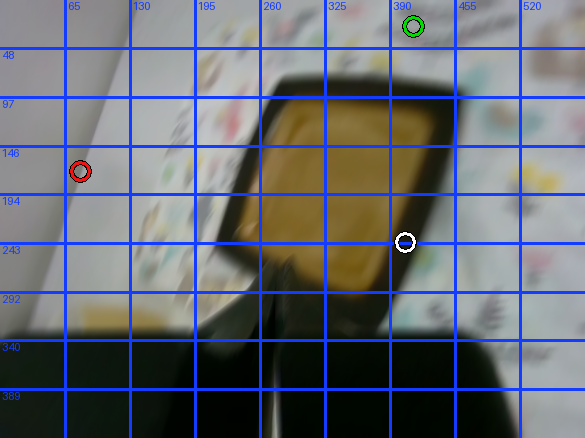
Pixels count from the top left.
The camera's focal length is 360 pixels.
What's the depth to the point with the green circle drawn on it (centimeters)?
31.0 centimeters
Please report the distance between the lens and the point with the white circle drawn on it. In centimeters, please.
26.1 centimeters
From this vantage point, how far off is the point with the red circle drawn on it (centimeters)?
65.7 centimeters
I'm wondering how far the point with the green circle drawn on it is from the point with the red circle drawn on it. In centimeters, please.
60.9 centimeters
